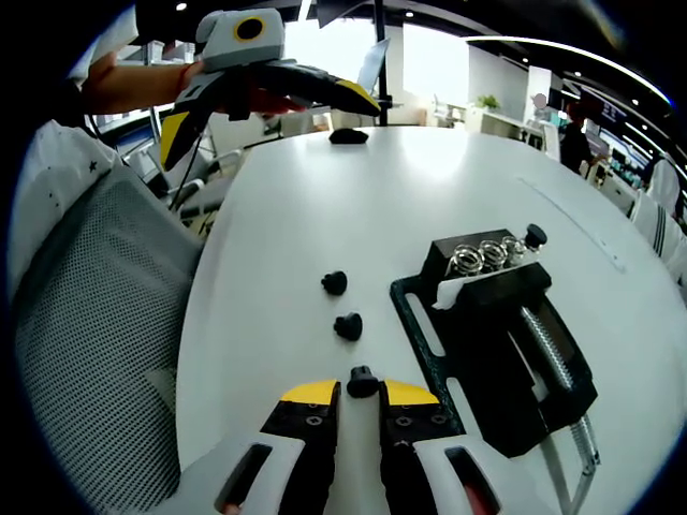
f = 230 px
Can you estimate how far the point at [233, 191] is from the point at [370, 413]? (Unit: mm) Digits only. 378
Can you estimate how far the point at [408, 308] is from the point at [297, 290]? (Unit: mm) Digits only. 87
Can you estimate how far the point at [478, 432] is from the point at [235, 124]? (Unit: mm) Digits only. 4499
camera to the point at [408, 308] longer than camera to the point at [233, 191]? no
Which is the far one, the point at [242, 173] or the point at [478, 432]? point at [242, 173]
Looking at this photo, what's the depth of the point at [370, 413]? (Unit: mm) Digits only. 114
